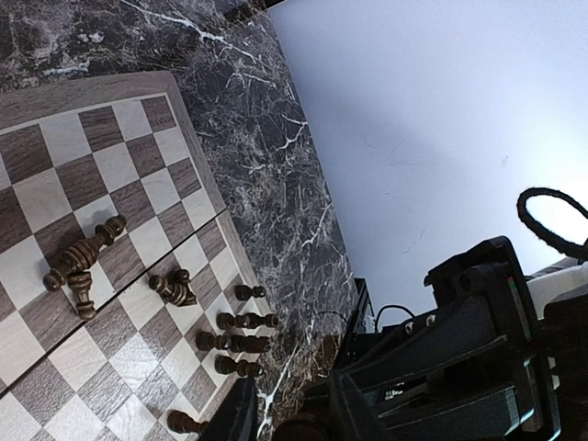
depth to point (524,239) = 59.4 centimetres.
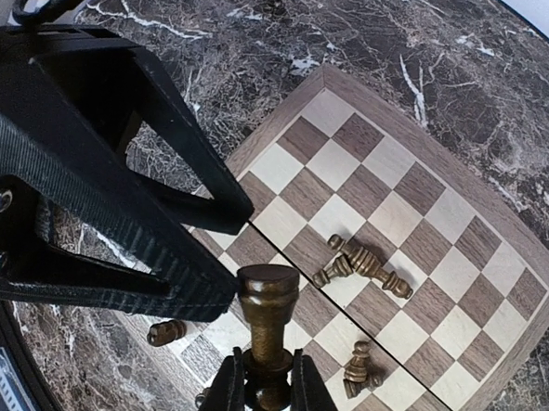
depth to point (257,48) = 29.8 centimetres.
